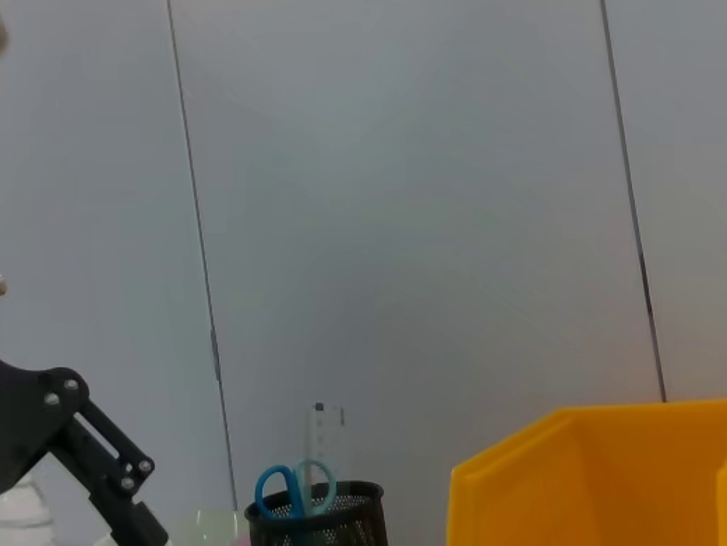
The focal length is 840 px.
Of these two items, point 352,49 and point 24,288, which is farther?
point 24,288

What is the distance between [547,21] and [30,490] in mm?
473

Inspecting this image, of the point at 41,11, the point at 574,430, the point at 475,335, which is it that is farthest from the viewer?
the point at 41,11

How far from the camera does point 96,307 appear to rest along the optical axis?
88.6 centimetres

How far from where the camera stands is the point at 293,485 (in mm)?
525

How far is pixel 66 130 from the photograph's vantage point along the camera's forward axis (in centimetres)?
89.7

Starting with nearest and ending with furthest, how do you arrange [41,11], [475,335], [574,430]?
[574,430] → [475,335] → [41,11]

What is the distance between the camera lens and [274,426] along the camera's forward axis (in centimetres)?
77.2

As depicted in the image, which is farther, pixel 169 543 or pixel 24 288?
pixel 24 288

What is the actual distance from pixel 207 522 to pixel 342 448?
244 mm

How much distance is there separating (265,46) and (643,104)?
33.9 centimetres

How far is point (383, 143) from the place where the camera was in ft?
2.295

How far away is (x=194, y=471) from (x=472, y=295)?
0.343 meters

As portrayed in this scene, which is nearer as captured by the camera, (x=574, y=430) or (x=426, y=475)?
(x=574, y=430)

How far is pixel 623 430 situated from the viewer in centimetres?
57.5

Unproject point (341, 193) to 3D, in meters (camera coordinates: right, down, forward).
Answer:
(-0.019, -0.068, 0.723)

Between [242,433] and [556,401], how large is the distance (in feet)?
1.003

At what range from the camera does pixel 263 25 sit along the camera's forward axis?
0.757 m

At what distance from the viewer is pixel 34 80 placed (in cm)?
92.0

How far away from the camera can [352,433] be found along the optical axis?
2.392ft

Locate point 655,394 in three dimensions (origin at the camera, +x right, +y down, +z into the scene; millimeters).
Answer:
(206, 86, 600)

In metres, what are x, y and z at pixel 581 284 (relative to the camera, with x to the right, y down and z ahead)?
(0.160, 0.008, 0.621)

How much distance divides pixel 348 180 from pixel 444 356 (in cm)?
17.0
